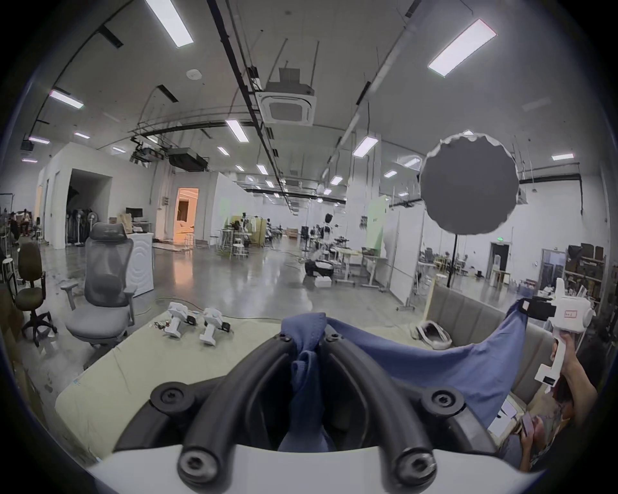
nearer to lens (the point at [379, 250] / the point at [349, 160]):
The point at [379, 250]
point-to-point distance the point at [294, 115]–the point at [375, 332]:
3.63 metres
the point at [292, 205] depth:
7.41 metres
farthest of the point at [265, 280] and the point at [294, 115]:
The point at [265, 280]
